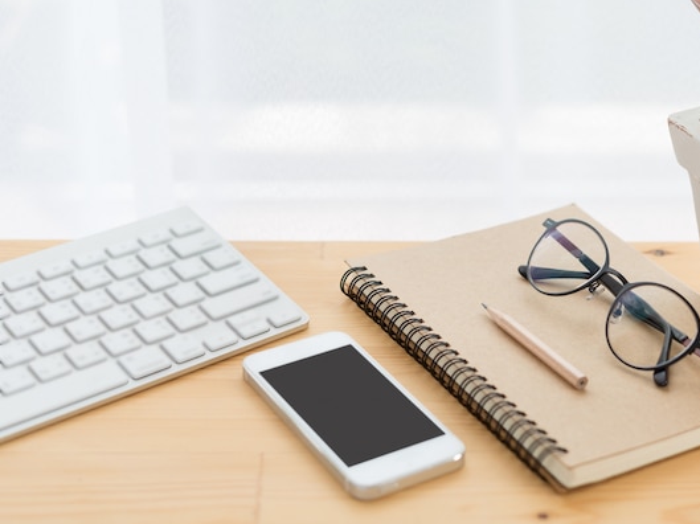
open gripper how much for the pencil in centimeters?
0.6 centimetres.
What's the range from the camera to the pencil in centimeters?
73.6 centimetres.
